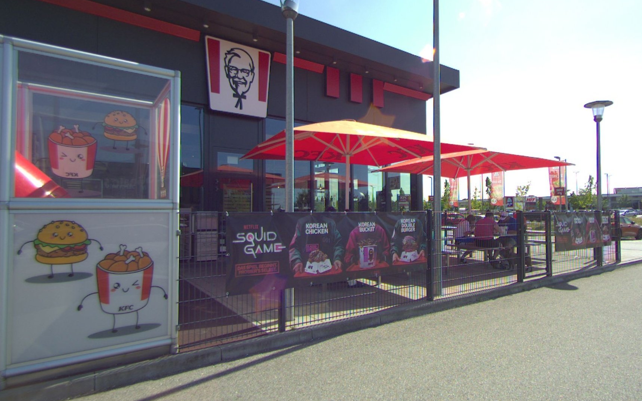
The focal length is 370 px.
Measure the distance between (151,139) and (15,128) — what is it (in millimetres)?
1220

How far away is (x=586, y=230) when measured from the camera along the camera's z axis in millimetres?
8350

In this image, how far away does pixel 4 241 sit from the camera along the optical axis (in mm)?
2898

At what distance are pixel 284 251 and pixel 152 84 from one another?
2067 mm

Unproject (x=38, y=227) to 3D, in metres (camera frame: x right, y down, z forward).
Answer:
(-2.22, 0.21, 3.01)

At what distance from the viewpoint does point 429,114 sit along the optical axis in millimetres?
5632

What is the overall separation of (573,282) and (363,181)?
10140 millimetres

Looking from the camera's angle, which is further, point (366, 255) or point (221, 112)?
point (221, 112)

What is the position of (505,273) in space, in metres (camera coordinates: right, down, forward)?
(3.64, 1.38, 7.13)

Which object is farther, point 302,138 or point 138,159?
point 302,138

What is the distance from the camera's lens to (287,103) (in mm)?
4516

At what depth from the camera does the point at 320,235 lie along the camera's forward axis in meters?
4.36

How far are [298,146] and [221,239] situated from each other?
18.2 feet

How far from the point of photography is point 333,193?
56.1 meters

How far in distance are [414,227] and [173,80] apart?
3508 millimetres

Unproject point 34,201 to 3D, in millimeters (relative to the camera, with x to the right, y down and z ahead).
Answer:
(-2207, 4, 2949)

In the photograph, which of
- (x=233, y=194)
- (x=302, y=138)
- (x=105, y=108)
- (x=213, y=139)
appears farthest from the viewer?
(x=233, y=194)

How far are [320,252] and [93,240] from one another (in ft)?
7.30

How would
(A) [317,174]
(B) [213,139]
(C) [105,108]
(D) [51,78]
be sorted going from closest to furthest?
(D) [51,78]
(C) [105,108]
(B) [213,139]
(A) [317,174]

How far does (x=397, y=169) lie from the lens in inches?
456

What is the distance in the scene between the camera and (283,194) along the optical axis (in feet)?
14.4

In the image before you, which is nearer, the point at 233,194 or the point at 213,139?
the point at 213,139

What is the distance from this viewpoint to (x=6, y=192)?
301 centimetres
